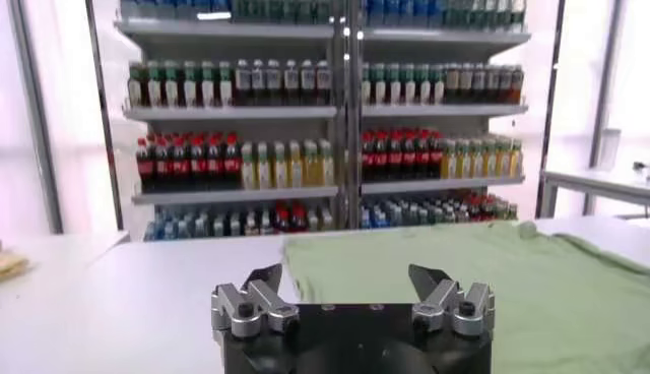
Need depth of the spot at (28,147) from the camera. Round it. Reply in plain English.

The camera sees the spot at (28,147) at a depth of 187 cm.

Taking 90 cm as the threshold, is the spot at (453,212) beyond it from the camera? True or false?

true

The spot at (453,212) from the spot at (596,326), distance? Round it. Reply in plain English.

The Euclidean distance from the spot at (453,212) to the spot at (596,326) measures 132 cm.

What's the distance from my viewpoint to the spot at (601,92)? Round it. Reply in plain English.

From the viewpoint of this photo, the spot at (601,92) is 234 cm away.

